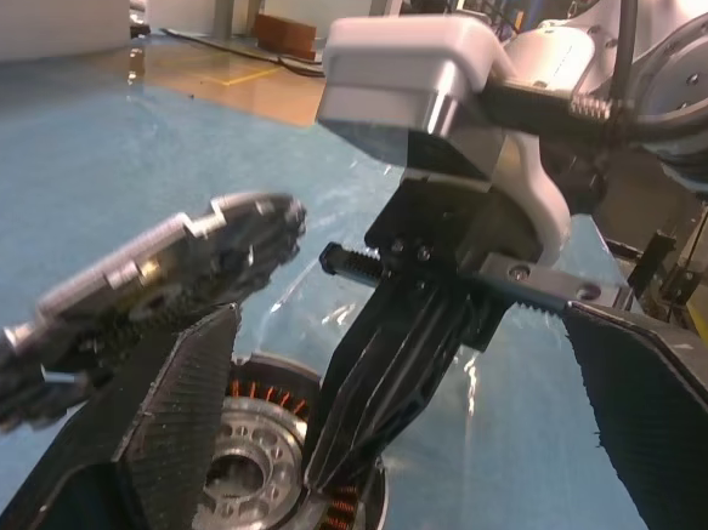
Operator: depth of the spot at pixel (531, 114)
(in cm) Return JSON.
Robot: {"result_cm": 10.7}
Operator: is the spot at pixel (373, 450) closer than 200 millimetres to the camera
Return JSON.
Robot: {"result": true}
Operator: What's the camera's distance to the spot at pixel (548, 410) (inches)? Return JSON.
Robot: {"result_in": 9.2}
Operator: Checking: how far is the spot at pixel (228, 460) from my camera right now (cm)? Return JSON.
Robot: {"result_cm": 14.5}
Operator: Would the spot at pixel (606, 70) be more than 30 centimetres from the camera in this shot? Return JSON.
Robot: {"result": false}
